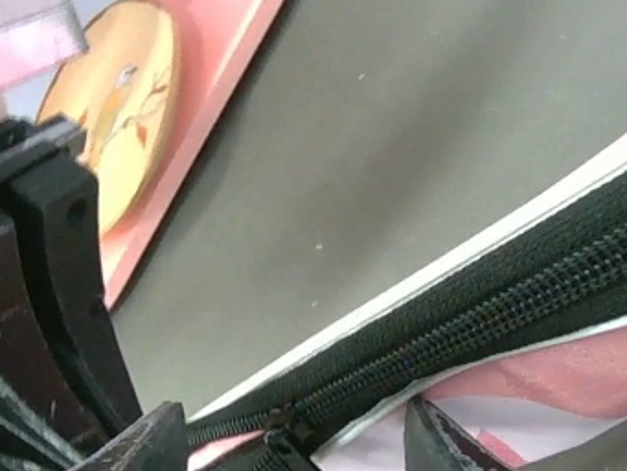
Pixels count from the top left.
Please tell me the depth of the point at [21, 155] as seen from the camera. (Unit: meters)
0.184 m.
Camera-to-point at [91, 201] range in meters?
0.192 m.
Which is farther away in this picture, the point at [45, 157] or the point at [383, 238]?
The point at [383, 238].
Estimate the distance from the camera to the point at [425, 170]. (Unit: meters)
0.392 m.
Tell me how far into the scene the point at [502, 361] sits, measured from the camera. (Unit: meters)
0.147 m.
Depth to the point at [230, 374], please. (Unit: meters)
0.445 m.
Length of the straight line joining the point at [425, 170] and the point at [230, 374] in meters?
0.173 m.
